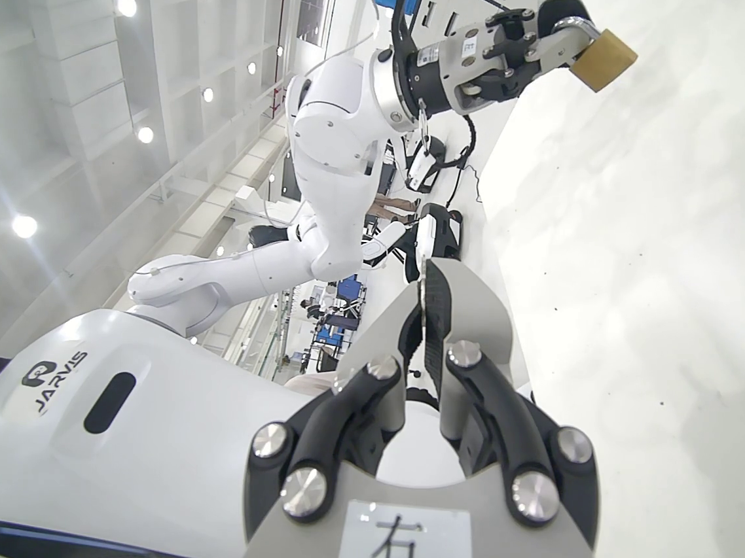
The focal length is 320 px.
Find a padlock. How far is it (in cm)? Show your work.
Position in the image: (607, 57)
Edge pixels: (588, 47), (617, 76)
Apparent size = sqrt((617 - 588)**2 + (76 - 47)**2) = 41 px
Physical size ~ 3.5 cm
Distance from the camera = focal length * physical size / apparent size = 320 * 3.5 / 41 = 27.3 cm
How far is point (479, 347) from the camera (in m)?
0.102
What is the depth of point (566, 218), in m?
0.383
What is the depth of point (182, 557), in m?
0.314
